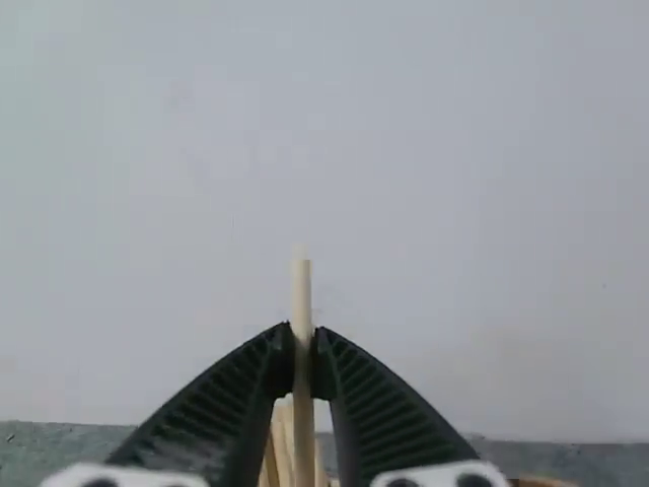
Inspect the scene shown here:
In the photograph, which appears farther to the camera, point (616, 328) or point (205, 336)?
point (205, 336)

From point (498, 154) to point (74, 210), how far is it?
0.329 m

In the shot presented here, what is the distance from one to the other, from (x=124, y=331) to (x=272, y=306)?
0.493 feet

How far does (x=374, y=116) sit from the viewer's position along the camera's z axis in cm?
30.4

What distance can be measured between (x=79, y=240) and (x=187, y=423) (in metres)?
0.358

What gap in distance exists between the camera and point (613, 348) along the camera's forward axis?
1.084ft

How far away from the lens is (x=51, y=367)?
1.509 ft

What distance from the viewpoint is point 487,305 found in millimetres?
341

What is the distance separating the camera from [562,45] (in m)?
0.265

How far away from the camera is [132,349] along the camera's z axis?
0.433 meters

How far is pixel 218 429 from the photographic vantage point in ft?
0.275

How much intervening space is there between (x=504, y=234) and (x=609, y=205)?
0.065 meters

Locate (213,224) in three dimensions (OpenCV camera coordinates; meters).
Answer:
(-0.095, -0.015, 0.361)

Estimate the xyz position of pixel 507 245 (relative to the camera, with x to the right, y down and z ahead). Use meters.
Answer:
(0.120, 0.001, 0.318)

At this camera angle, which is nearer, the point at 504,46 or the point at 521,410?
the point at 504,46

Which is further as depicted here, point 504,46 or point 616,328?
point 616,328

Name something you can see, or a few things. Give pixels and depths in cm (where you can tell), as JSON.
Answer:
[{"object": "pale wall", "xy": [305, 122], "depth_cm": 31.5}, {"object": "single chopstick", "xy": [302, 289]}]

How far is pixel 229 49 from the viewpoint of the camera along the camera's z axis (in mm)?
302
